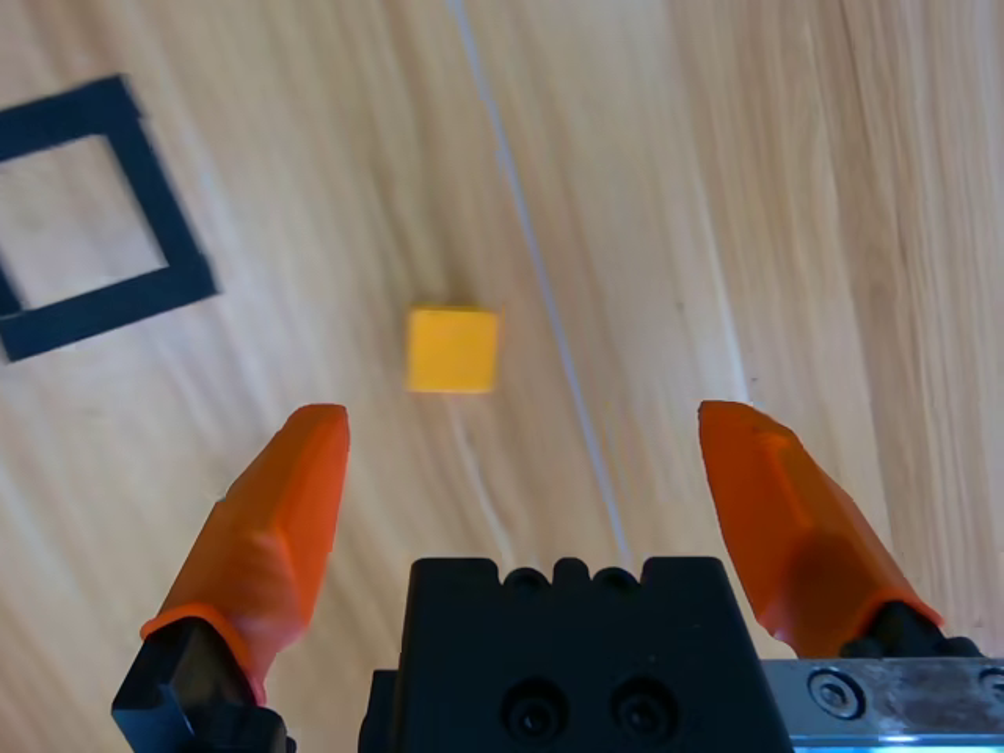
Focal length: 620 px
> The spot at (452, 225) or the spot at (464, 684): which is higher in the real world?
The spot at (464, 684).
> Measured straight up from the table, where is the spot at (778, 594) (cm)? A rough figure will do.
23 cm.
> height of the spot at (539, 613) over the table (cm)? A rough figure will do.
25 cm.
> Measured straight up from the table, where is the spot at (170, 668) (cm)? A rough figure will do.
24 cm.
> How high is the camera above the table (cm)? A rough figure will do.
32 cm.
